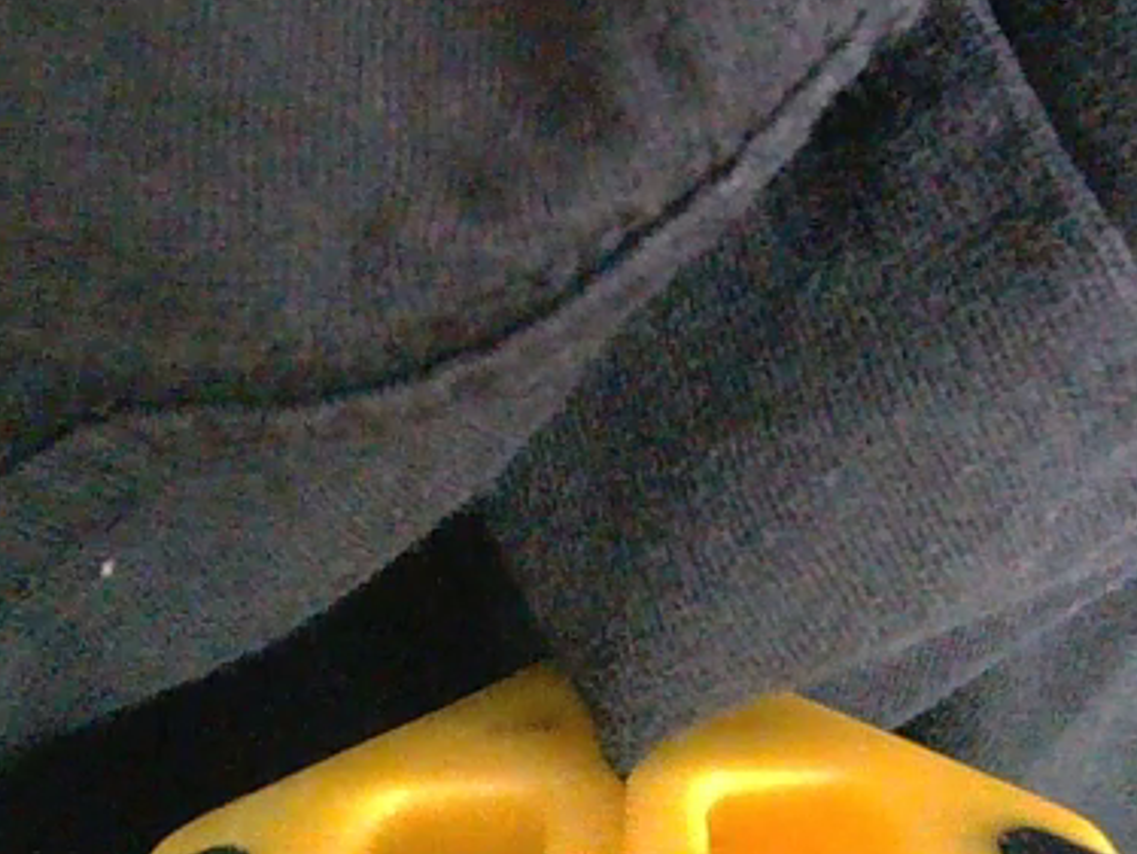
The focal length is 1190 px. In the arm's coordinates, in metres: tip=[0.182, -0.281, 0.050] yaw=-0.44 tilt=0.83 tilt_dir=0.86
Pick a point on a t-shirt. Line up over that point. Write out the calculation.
T-shirt: pixel (700, 129)
Spot straight below the gripper: (622, 708)
Offset right in the image ≈ -0.011 m, ignoring height (the point only appears right of the landing spot because of the viewpoint)
Offset up in the image ≈ 0.025 m
Image right, in the arm's axes = (cos(yaw), sin(yaw)) = (cos(-0.44), sin(-0.44)) = (0.905, -0.426)
Image up, in the arm's axes = (-sin(yaw), cos(yaw)) = (0.426, 0.905)
Move = offset right × image right + offset up × image up = -0.011 × (0.905, -0.426) + 0.025 × (0.426, 0.905) = (0.001, 0.027) m
Goal = tip + move = (0.182, -0.281) + (0.001, 0.027) = (0.183, -0.254) m
Length of the move = √(0.001² + 0.027²) = 0.027 m
Lined up before the move (within 0.02 m)? 0.027 ≥ 0.02, so no
